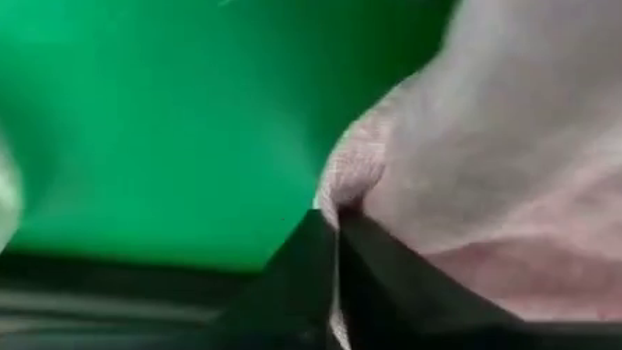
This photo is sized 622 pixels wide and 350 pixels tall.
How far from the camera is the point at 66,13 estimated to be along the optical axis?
107 mm

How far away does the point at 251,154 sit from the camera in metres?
0.134

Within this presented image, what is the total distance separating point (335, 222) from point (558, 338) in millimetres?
62

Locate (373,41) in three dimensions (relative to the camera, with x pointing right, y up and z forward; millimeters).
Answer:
(16, 35, 117)

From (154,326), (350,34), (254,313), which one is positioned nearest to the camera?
(254,313)

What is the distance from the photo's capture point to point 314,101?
0.126 meters

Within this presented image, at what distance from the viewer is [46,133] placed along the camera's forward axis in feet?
0.417

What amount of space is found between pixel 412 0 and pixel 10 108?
114 mm

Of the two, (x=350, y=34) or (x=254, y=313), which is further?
(x=350, y=34)

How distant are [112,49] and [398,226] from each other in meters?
0.087

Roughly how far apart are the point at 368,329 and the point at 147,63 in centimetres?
8.6

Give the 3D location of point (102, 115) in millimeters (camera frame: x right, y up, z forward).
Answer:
(-60, 17, 125)

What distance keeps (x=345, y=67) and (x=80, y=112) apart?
76mm

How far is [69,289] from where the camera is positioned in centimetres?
15.3

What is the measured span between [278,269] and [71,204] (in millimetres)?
101

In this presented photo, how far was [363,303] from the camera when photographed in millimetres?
85

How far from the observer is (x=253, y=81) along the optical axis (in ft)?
0.399

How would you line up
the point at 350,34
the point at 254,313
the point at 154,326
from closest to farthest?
1. the point at 254,313
2. the point at 350,34
3. the point at 154,326

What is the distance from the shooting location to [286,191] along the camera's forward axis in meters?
0.142

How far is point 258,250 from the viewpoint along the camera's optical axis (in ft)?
0.510

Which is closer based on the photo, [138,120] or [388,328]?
[388,328]

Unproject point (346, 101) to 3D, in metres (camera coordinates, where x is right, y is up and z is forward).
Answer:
(0.010, 0.021, 0.126)

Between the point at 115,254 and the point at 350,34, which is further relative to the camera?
the point at 115,254
